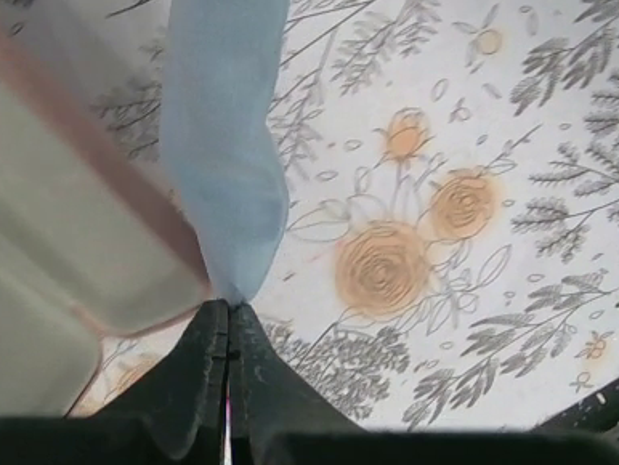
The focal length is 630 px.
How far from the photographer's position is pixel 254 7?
137 mm

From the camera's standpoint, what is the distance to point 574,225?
27.9 centimetres

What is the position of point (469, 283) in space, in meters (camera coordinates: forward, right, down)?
(0.274, 0.067, 0.021)

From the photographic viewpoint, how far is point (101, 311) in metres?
0.237

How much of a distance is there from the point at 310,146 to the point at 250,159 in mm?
101

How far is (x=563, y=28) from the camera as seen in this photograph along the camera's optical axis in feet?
0.840

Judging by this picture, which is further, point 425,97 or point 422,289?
point 422,289

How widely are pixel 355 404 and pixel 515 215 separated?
0.344 ft

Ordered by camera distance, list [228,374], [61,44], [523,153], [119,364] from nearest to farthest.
[228,374] < [61,44] < [119,364] < [523,153]

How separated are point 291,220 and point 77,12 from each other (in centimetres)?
10.9

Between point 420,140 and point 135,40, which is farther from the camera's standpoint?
point 420,140

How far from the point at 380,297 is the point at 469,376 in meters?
0.058

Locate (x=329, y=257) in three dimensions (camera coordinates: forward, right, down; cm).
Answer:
(25.5, 0.7, 1.0)

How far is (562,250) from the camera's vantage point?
0.281 m

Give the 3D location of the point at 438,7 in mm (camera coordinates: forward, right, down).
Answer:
(241, 48, -85)

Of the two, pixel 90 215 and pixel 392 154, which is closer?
pixel 90 215

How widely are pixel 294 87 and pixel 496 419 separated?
0.578ft

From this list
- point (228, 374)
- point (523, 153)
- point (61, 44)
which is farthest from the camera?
point (523, 153)

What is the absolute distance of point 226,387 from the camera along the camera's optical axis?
9.4 cm

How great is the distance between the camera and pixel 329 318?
26.2 centimetres

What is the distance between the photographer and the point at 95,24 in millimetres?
212

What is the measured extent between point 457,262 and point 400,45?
0.302ft

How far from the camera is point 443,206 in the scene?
262 mm
